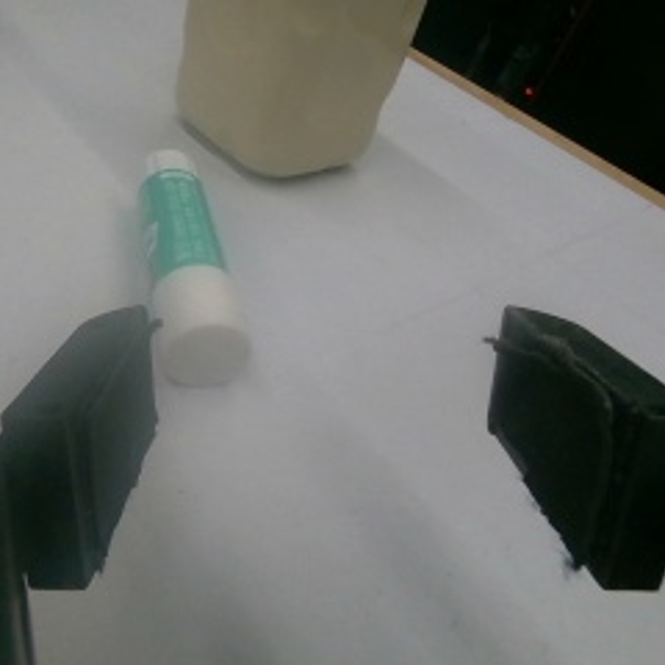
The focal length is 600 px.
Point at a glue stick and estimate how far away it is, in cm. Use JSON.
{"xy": [200, 339], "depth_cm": 16.3}
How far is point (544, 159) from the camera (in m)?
0.400
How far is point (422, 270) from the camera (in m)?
0.256
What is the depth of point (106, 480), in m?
0.078
